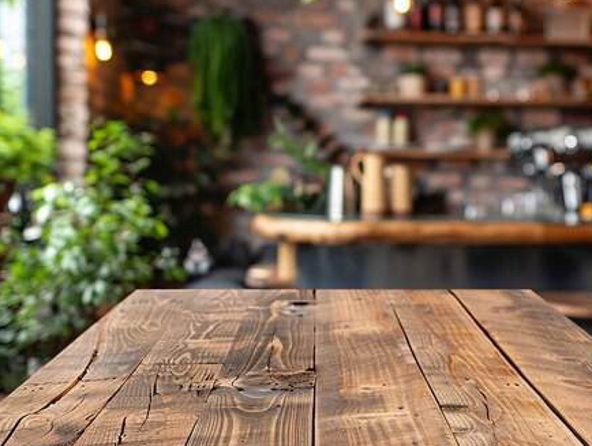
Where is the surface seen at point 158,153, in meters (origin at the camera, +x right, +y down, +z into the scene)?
(-0.84, -0.42, 5.29)

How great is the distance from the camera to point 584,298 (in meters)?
3.09

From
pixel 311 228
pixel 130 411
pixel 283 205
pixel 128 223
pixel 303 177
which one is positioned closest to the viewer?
pixel 130 411

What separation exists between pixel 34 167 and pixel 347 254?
3.99ft

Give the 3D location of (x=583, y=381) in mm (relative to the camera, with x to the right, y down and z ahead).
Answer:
(371, 204, 1083)

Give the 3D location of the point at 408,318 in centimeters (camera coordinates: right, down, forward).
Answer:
(20, 17, 154)

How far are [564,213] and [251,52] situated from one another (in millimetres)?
2390

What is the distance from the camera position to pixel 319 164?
430 centimetres

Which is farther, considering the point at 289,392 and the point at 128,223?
the point at 128,223

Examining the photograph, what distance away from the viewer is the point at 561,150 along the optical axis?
12.4 feet

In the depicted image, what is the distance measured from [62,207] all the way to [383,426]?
218 cm

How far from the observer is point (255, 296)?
5.75ft

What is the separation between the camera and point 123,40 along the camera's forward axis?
504cm

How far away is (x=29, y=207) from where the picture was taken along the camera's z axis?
3373 millimetres

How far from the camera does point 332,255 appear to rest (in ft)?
11.1

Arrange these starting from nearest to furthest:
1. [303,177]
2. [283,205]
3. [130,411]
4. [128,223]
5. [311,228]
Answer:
1. [130,411]
2. [128,223]
3. [311,228]
4. [283,205]
5. [303,177]

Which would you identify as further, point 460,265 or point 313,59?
point 313,59

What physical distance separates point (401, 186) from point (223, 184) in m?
2.22

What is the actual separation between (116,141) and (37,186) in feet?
2.63

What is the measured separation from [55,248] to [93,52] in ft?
7.37

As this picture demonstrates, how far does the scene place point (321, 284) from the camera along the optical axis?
135 inches

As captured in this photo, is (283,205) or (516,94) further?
(516,94)

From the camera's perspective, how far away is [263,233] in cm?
350
